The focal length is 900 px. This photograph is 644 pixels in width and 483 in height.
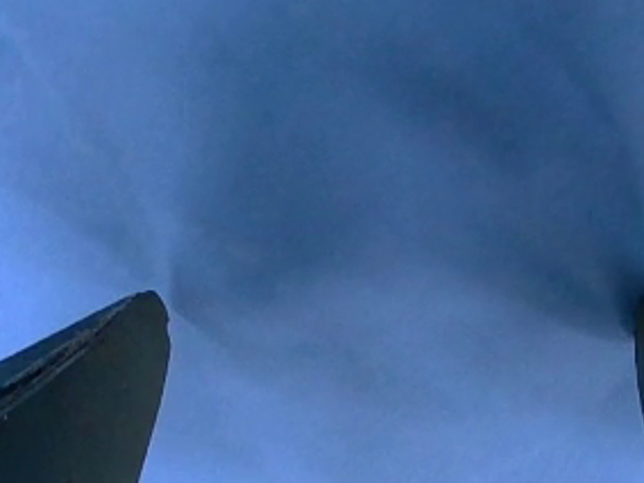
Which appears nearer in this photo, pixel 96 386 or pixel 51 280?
pixel 96 386

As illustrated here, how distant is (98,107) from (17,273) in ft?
0.135

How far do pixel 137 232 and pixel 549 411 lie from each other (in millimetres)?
80

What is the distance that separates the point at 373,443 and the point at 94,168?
7.4cm

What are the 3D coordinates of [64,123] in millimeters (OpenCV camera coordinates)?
(-41, -19, 148)

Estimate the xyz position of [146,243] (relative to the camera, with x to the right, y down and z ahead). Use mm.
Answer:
(-30, 0, 158)

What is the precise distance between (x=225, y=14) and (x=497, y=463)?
3.89 inches

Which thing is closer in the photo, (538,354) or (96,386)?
(96,386)

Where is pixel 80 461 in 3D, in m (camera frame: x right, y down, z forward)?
(-0.030, 0.028, 0.119)

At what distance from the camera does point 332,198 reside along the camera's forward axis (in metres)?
0.145

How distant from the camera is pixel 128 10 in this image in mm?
134

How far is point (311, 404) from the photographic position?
0.566 ft

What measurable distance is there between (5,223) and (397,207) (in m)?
0.070

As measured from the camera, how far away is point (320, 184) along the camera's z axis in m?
0.144

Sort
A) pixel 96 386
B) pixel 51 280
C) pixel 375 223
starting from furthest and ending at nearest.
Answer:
pixel 51 280
pixel 375 223
pixel 96 386

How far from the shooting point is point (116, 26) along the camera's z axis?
5.34 inches

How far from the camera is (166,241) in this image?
0.516 feet

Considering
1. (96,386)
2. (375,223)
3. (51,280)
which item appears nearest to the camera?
(96,386)

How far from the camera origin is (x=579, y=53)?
12.2 centimetres

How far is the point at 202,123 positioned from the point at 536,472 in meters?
0.092

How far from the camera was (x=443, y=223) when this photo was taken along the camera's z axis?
14.3 cm

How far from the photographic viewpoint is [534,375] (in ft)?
0.515
